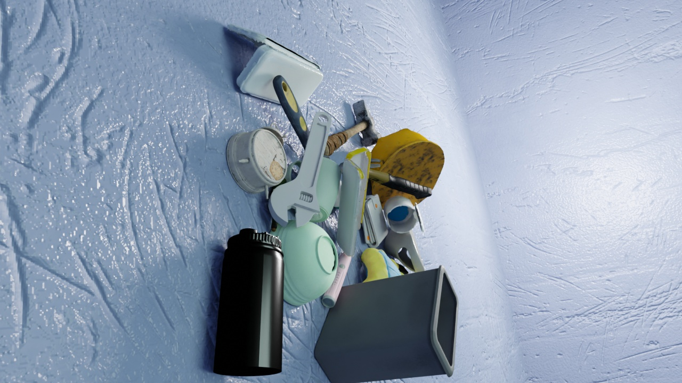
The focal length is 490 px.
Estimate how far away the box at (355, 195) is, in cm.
97.5
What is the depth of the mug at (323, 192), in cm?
90.7
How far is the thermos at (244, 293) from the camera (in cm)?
66.7
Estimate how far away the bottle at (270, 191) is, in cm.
83.6
